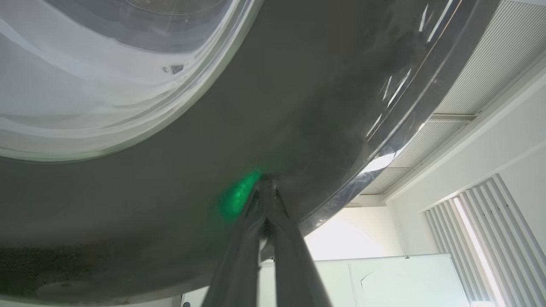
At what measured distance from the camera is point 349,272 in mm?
1157

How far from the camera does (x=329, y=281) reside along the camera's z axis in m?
1.12

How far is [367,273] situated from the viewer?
1164 mm

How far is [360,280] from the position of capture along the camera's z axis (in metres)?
1.14

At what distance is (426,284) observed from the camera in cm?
115.4

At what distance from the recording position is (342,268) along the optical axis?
3.829ft
